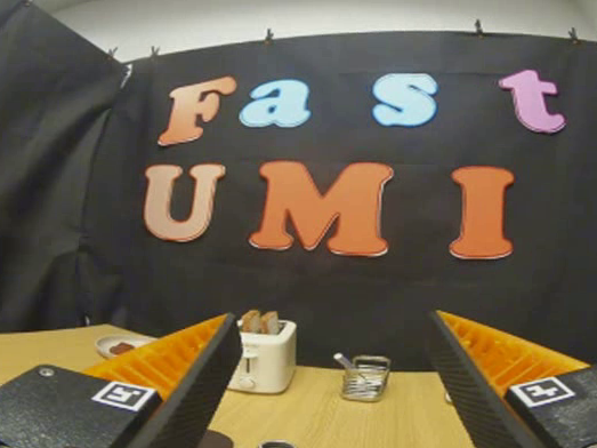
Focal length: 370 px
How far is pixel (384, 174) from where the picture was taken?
About 93.8 centimetres.
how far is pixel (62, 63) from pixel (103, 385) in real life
Roughly 129.3 centimetres in a straight line.
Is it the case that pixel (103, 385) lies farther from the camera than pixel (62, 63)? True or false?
False.
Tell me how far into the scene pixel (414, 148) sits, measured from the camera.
That's 92.7 centimetres.
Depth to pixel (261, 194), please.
101.3 centimetres, roughly.
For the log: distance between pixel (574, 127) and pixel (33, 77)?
162.9 centimetres
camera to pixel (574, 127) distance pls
Pixel (574, 127) sits about 81.6 centimetres away.
